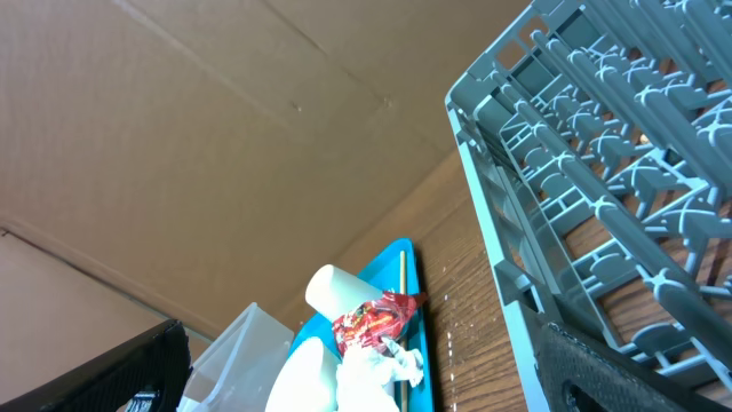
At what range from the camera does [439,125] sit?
58.9 centimetres

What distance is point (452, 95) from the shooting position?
46.0 centimetres

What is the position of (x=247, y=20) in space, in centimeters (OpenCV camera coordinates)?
(-16.1, -25.8, 51.5)

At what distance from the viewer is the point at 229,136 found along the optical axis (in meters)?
0.614

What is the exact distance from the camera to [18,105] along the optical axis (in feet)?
1.979

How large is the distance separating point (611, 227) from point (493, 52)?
1.046ft

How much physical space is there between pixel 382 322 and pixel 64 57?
607 millimetres

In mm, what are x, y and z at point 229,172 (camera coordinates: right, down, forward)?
(-235, -57, 652)

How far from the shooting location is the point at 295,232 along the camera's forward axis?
2.368ft

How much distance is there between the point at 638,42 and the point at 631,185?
16.3cm

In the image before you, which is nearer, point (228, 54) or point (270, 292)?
point (228, 54)

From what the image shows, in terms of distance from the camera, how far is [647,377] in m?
0.064

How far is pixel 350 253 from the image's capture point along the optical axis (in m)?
0.723

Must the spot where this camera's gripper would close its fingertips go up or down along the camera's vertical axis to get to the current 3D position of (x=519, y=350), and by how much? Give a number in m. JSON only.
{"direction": "down", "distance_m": 0.028}

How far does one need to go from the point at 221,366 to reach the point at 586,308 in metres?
0.736

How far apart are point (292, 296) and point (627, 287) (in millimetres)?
685

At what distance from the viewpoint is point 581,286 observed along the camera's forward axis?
249mm

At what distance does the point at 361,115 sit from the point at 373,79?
5.8 centimetres

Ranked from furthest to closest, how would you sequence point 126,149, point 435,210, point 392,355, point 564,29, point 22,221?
point 22,221, point 126,149, point 435,210, point 564,29, point 392,355

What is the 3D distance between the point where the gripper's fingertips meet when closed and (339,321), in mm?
367

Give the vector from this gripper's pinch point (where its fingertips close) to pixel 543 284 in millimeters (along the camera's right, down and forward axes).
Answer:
(104, 11, 117)

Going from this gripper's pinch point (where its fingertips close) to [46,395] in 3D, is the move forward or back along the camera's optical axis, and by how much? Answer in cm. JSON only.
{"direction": "back", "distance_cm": 3.7}

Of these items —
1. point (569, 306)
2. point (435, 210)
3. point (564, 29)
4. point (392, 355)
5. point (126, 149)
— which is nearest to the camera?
point (569, 306)

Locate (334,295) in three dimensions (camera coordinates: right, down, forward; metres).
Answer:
(-0.035, 0.113, 0.461)

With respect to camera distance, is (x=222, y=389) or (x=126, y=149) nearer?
(x=222, y=389)

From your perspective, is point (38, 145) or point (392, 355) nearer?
point (392, 355)

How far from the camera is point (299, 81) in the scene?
0.560m
